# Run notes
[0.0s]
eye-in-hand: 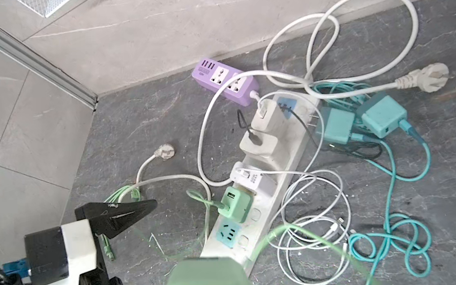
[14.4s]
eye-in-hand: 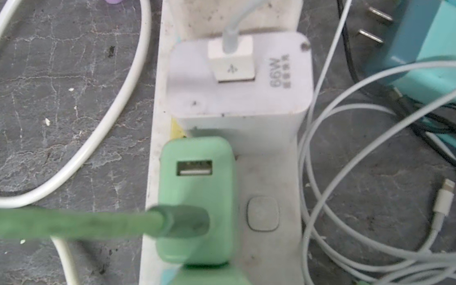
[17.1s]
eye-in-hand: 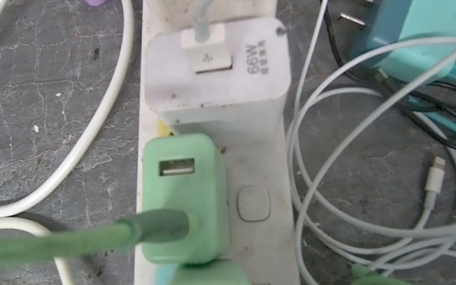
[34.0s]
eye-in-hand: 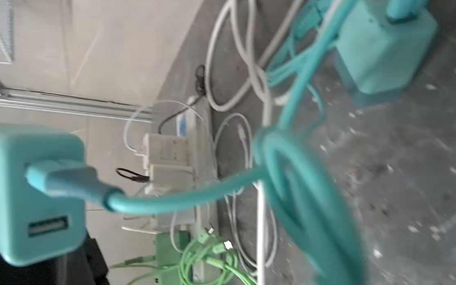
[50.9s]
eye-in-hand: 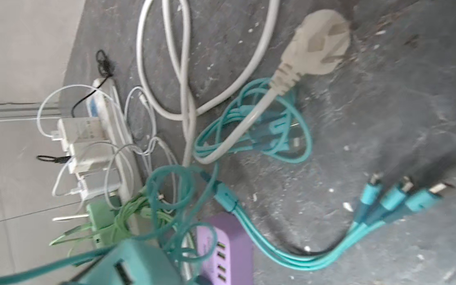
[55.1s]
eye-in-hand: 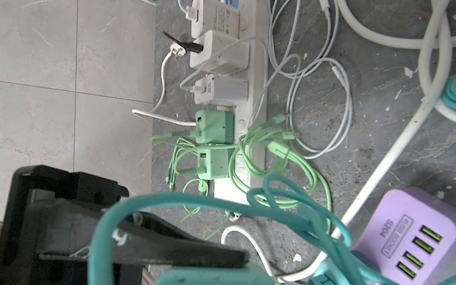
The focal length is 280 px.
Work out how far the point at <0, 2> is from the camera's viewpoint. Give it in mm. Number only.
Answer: 600
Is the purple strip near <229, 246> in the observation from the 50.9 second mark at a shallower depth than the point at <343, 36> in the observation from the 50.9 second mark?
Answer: No.
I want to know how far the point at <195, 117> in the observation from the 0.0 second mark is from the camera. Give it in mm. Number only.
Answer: 601
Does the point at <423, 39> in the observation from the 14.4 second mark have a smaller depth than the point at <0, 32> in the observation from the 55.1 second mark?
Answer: Yes.
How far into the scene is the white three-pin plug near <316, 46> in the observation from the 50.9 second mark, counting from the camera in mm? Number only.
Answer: 170
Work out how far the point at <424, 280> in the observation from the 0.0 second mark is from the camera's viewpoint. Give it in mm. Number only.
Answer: 315
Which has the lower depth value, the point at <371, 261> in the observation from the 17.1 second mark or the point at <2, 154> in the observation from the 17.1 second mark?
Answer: point at <371, 261> in the observation from the 17.1 second mark
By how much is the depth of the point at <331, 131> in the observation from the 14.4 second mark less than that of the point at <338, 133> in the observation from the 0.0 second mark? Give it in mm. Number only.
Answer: 224
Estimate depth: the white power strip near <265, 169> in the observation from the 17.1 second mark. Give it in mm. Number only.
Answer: 129
